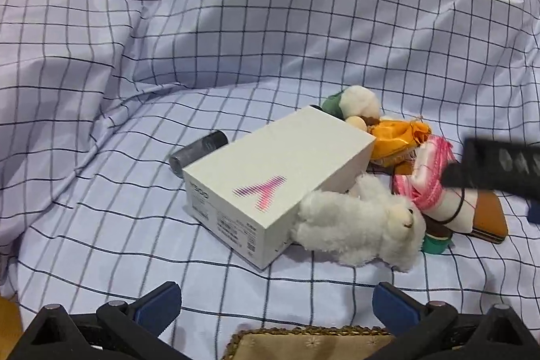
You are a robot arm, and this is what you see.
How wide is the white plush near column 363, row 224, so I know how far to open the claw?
Somewhere near 0.073 m.
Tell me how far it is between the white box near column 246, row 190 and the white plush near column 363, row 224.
I'd say 0.091 m.
